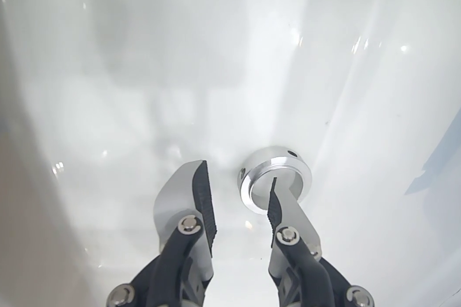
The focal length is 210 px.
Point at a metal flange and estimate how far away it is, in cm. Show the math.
Pixel: (270, 162)
Opposite edges: (239, 190), (307, 165)
Apparent size = √((307 − 239)² + (190 − 165)²) = 72 px
Real size ≈ 4.7 cm
Distance from the camera = focal length × real size ÷ apparent size = 210 × 4.7 ÷ 72 = 13.7 cm
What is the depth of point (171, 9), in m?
0.089
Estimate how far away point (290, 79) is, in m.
0.114
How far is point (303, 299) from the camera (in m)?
0.066
